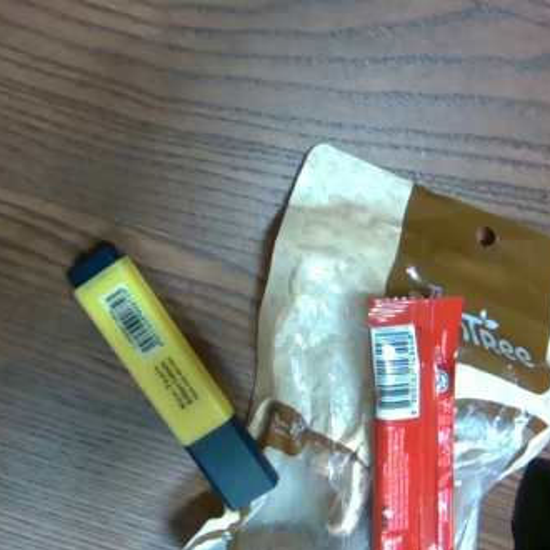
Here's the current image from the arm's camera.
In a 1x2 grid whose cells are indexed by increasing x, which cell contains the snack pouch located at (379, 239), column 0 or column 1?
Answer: Column 1
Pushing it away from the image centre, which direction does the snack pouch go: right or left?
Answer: Right
